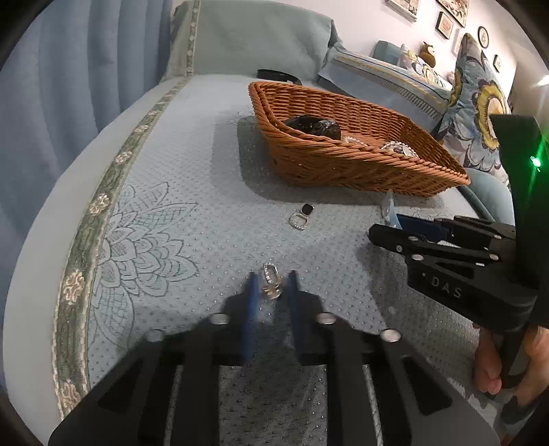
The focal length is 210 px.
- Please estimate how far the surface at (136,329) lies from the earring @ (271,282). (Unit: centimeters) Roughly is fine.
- ~9 centimeters
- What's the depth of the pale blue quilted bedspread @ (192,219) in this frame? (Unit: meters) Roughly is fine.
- ~0.15 meters
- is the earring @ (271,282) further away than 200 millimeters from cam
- no
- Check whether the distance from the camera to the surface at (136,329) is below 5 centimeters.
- no
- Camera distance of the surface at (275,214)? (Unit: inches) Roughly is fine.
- ~7 inches
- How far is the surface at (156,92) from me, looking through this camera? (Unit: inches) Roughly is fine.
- ~18 inches
